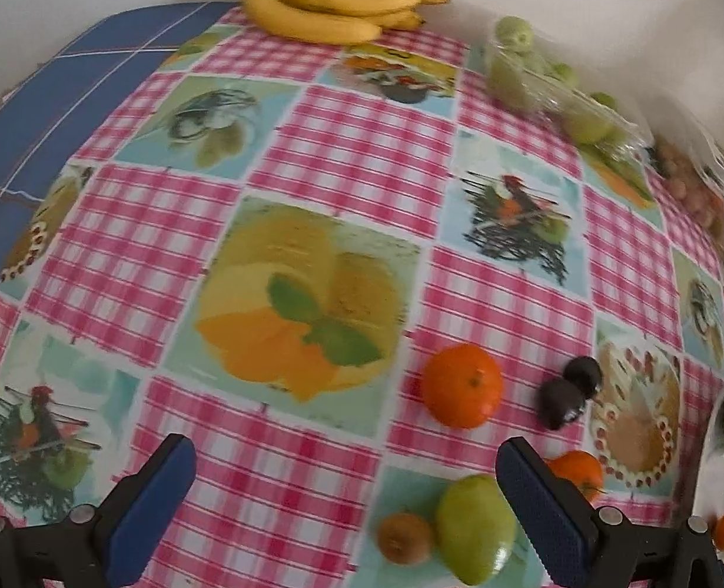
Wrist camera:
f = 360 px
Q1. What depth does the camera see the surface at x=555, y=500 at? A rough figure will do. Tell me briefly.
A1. Roughly 3 inches from the viewpoint.

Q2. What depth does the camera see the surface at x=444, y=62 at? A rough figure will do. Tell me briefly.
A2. Roughly 13 inches from the viewpoint.

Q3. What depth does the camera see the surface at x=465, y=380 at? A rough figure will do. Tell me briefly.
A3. Roughly 6 inches from the viewpoint.

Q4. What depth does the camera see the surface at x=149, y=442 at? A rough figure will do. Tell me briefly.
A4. Roughly 6 inches from the viewpoint.

